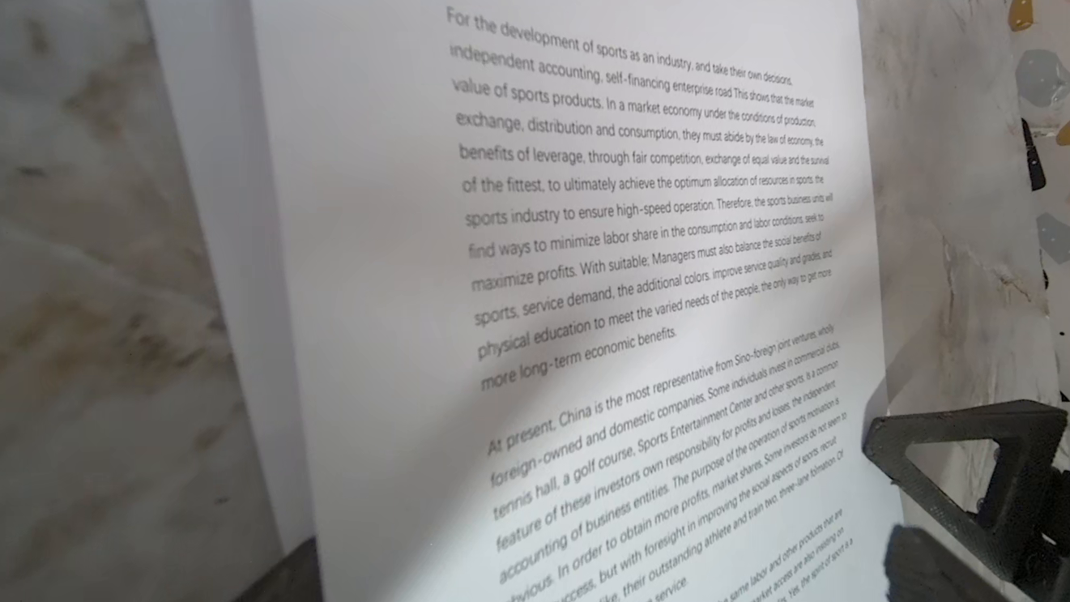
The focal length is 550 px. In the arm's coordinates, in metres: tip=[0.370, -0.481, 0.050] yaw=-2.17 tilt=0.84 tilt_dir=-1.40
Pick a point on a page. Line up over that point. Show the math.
Page: at (565, 108)
Going straight down, the gripper lands at: (519, 519)
Gap right in the image ~ 0.010 m
Gap up in the image ~ 0.086 m
Image right, in the arm's axes = (cos(yaw), sin(yaw)) = (cos(-2.17), sin(-2.17)) = (-0.564, -0.826)
Image up, in the arm's axes = (-sin(yaw), cos(yaw)) = (0.826, -0.564)
Move = gap right * image right + gap up * image up = 0.010 * (-0.564, -0.826) + 0.086 * (0.826, -0.564) = (0.065, -0.057) m
Goal = tip + move = (0.370, -0.481) + (0.065, -0.057) = (0.435, -0.538) m
Distance to move = sqrt(0.065**2 + (-0.057)**2) = 0.086 m
Already lined up (within 0.02 m)? 0.086 >= 0.02, so no
